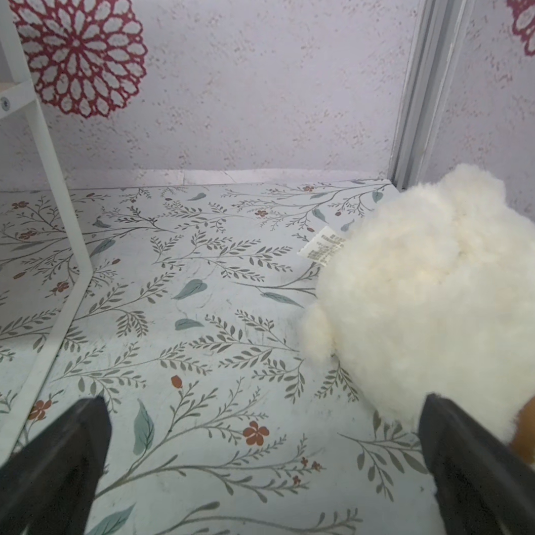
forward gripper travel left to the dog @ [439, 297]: 86 millimeters
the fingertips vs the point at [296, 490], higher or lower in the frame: higher
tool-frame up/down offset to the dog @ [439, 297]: 26 millimeters down
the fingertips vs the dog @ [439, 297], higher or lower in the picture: lower
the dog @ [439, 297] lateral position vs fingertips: 93 millimeters right
